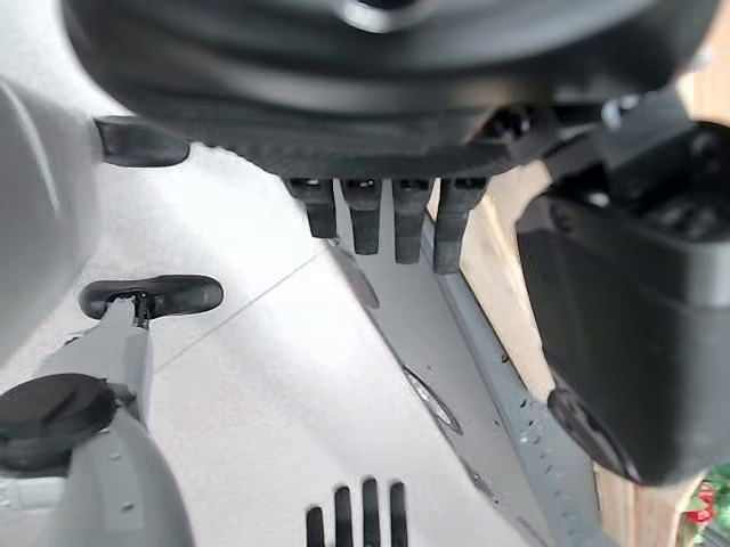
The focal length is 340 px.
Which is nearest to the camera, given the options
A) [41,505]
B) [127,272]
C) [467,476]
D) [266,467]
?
[41,505]

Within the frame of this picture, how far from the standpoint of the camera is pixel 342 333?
0.72 metres

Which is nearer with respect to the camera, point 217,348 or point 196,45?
point 196,45

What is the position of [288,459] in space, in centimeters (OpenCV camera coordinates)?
(-19.7, 36.6, 73.3)

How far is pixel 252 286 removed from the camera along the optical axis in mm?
618

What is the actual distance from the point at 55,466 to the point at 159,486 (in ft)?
0.20

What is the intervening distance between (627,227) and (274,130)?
0.07 meters

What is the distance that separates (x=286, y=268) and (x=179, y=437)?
1.180 feet

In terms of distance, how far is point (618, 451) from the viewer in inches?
3.11

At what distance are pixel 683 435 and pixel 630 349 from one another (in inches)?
0.75

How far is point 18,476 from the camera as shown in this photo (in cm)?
16.8

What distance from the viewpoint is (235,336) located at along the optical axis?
627mm

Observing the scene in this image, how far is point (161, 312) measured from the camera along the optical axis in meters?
0.54

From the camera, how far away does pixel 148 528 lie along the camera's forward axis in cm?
13.9

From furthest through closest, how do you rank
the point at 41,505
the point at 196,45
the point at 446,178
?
the point at 41,505
the point at 446,178
the point at 196,45

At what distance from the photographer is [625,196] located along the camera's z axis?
0.06 meters

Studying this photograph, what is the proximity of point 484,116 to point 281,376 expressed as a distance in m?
0.69

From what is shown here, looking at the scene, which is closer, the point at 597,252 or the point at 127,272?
the point at 597,252

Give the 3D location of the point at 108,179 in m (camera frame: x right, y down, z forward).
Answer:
(-0.384, -0.151, 0.491)

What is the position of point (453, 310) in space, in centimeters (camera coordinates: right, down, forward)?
(8.1, 2.7, 39.0)

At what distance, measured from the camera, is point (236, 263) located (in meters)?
0.60

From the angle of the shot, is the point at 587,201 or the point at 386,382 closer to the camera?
the point at 587,201

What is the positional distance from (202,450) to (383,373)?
0.39m
